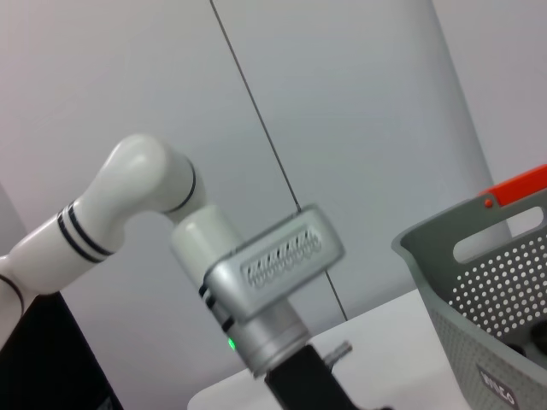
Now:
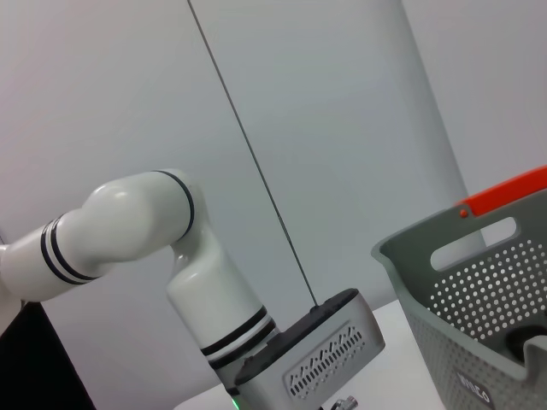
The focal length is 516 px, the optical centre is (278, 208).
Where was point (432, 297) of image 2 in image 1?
[454, 290]
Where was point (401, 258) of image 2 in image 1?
[422, 250]
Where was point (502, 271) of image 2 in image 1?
[528, 262]
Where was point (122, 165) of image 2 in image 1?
hidden
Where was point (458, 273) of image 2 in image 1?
[482, 265]
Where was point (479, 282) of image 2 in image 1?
[504, 274]
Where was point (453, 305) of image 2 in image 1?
[476, 298]
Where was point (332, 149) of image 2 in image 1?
[351, 136]
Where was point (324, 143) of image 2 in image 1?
[342, 129]
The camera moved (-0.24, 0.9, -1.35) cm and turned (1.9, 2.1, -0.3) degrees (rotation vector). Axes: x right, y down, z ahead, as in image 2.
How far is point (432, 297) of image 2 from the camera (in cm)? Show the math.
In image 1: (454, 290)
Lens distortion: small
Corrected for the turn = (454, 290) rotated by (-1.9, -2.1, 0.3) degrees = (434, 307)
Shift in y = 307 - 297 = 10 px
Pixels from centre = 307 - 208 = 99 px
Depth = (focal length · move down - pixels from centre · move ahead) / shift = (516 · 0.9 - 99 · (-1.35)) / 10 = (464.4 - (-133.65)) / 10 = 598.05 / 10 = 59.8 cm
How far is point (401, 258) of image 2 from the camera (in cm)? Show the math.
In image 1: (422, 250)
Lens distortion: small
Corrected for the turn = (422, 250) rotated by (-1.9, -2.1, 0.3) degrees = (402, 267)
Shift in y = 267 - 258 = 9 px, too small to triangulate
Depth by eye ≈ 57.4 cm
